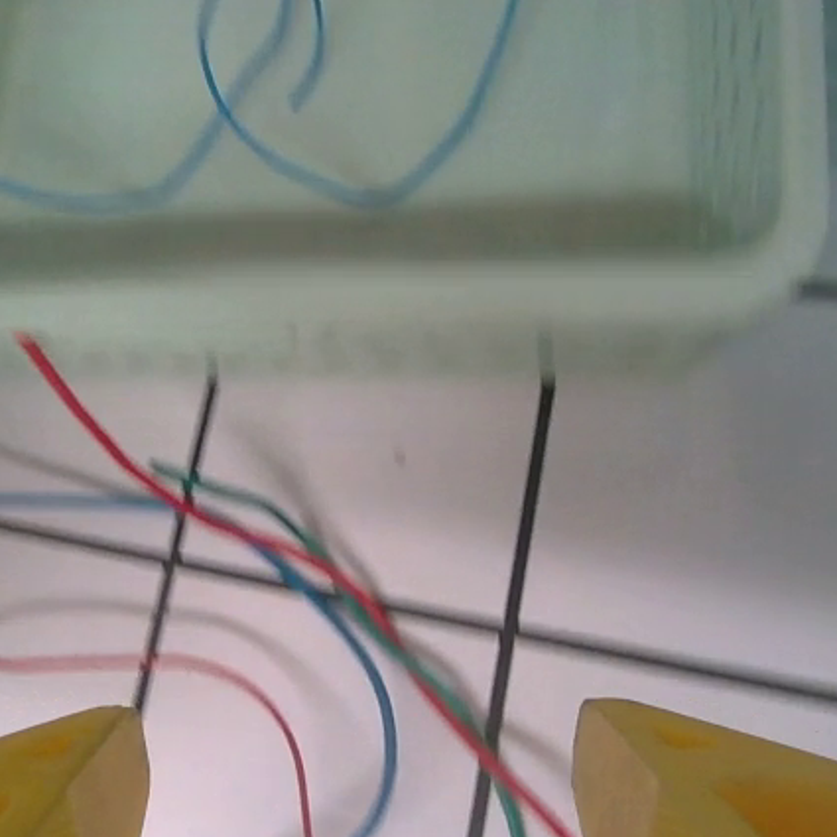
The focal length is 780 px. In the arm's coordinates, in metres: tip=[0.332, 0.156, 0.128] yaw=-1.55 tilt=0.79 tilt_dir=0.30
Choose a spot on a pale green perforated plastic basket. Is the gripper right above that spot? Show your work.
Pale green perforated plastic basket: pixel (629, 203)
Where the gripper would land: (477, 711)
Offset right in the picture ~ 0.051 m
Offset up in the picture ~ 0.132 m
Picture right, in the arm's axes = (cos(yaw), sin(yaw)) = (cos(-1.55), sin(-1.55)) = (0.021, -1.000)
Picture up, in the arm's axes = (-sin(yaw), cos(yaw)) = (1.000, 0.021)
Move = offset right * picture right + offset up * picture up = 0.051 * (0.021, -1.000) + 0.132 * (1.000, 0.021) = (0.133, -0.048) m
New position = tip + move = (0.332, 0.156) + (0.133, -0.048) = (0.465, 0.108) m
Distance to move = sqrt(0.133**2 + (-0.048)**2) = 0.141 m
Lined up (within 0.02 m)? 0.141 >= 0.02, so no
